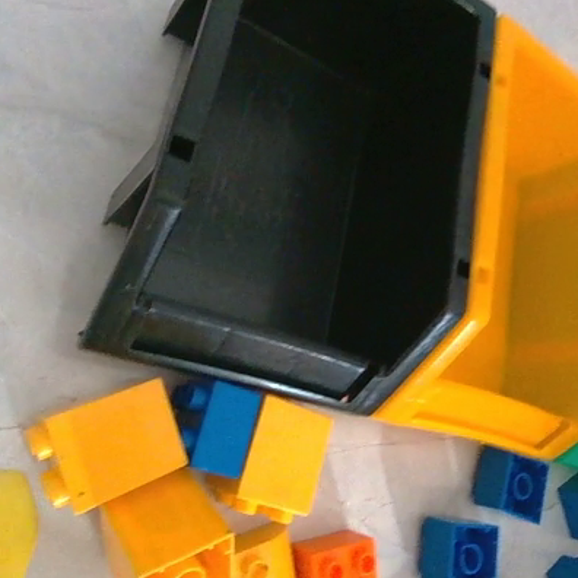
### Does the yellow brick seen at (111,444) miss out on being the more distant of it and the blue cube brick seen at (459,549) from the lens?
yes

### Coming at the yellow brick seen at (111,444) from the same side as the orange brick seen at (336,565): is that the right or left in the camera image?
right

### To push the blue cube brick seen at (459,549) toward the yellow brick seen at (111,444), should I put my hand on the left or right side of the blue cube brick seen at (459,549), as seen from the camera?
right

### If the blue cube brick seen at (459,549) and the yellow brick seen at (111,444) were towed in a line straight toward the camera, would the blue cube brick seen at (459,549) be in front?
no

